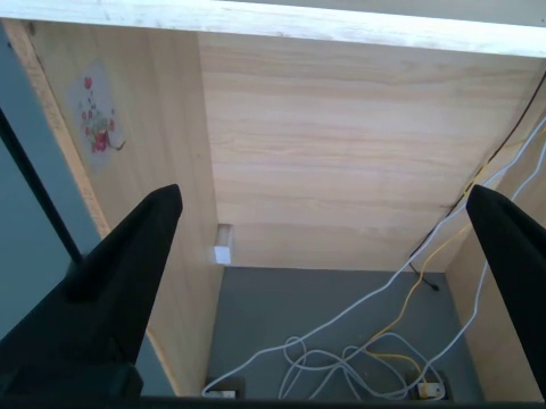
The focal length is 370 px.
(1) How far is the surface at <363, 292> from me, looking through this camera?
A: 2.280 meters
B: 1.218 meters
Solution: B
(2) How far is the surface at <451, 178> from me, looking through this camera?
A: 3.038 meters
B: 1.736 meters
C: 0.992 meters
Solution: C
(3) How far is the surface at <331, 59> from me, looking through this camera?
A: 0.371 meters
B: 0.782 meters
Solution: B
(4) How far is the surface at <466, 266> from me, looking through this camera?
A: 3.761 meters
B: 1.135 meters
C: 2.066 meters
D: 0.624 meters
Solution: B
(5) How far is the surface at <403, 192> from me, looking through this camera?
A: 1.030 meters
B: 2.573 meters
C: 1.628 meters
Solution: A
